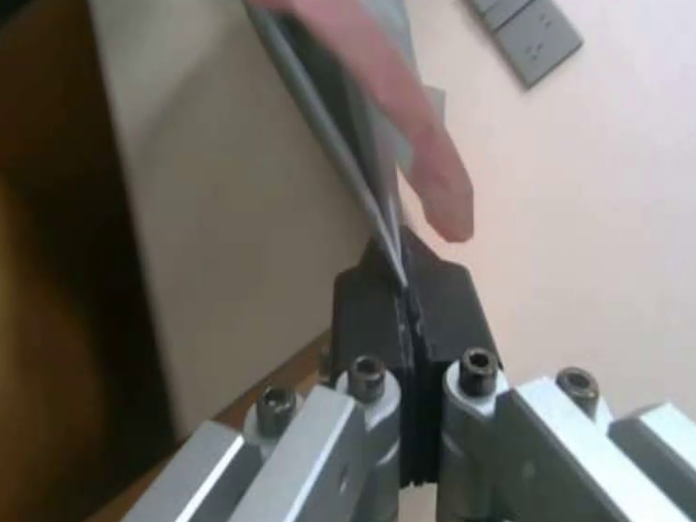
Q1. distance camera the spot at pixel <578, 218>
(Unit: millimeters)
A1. Somewhere near 566 mm.

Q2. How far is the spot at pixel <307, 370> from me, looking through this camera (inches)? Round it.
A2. That's 10 in.

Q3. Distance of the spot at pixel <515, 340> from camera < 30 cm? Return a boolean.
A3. False

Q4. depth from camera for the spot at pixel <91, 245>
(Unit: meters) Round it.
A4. Roughly 0.63 m.

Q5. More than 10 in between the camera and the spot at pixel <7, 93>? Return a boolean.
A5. True

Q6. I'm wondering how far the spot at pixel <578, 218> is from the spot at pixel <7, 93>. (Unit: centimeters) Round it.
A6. Approximately 67 cm.

